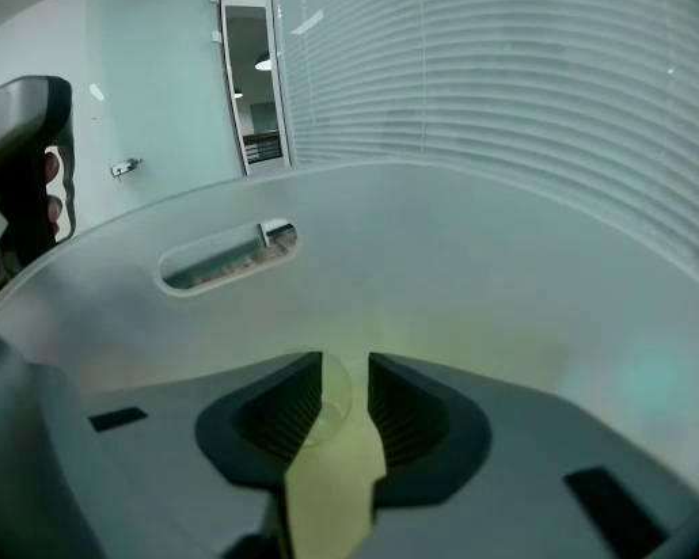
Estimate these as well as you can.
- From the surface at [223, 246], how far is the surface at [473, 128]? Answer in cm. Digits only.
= 158.6
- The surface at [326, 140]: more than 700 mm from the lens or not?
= no
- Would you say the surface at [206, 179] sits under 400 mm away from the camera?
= no
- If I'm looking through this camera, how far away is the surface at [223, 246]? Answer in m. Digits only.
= 1.347
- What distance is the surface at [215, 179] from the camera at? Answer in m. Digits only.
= 1.074
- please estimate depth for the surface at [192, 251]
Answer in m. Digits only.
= 1.227
